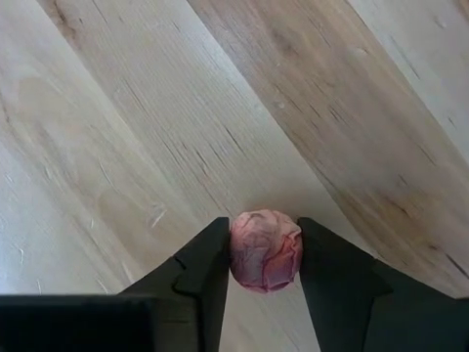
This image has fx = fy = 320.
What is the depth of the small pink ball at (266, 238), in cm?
9.4
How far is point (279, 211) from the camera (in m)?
0.110
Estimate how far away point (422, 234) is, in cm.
10.7
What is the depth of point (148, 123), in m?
0.112
